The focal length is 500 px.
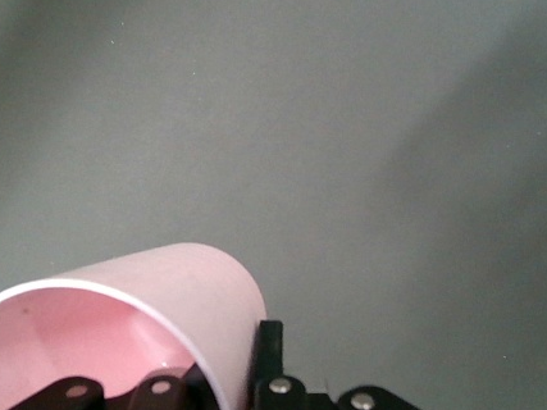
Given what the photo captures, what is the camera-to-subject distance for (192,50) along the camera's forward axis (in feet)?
1.596

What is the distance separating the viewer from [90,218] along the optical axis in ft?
1.854

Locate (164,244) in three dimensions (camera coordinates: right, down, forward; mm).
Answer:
(-122, 43, 557)

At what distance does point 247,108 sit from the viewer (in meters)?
0.494

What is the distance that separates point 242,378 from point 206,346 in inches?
0.75

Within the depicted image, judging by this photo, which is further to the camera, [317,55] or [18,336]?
[317,55]

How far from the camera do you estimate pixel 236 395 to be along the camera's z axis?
12.8 cm

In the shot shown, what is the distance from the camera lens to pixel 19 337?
159 mm

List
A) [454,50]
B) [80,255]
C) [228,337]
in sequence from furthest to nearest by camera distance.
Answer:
[80,255] > [454,50] > [228,337]

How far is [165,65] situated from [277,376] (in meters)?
0.428

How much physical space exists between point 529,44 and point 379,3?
0.136m

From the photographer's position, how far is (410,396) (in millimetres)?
550

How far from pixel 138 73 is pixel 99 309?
0.364m

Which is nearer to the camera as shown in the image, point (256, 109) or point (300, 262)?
point (256, 109)

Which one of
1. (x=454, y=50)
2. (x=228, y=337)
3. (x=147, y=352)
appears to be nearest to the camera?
(x=228, y=337)

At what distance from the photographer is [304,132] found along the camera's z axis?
491 millimetres

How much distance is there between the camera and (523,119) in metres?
0.448

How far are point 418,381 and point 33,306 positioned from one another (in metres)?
0.477

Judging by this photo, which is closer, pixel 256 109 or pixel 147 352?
pixel 147 352

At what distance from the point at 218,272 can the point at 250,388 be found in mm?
44

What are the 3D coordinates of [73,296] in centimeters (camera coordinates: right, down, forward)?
(-7.1, 3.3, 17.8)

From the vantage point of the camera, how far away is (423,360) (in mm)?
537

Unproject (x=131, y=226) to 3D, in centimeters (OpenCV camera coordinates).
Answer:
(-16.0, 2.3, 55.8)
